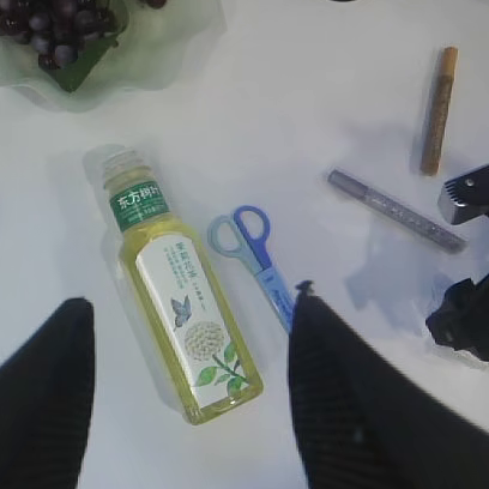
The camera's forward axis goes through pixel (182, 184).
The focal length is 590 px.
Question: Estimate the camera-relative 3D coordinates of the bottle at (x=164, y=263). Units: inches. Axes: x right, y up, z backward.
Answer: (-0.5, -2.2, -16.6)

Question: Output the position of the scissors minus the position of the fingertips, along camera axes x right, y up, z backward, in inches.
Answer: (2.1, -0.9, -14.5)

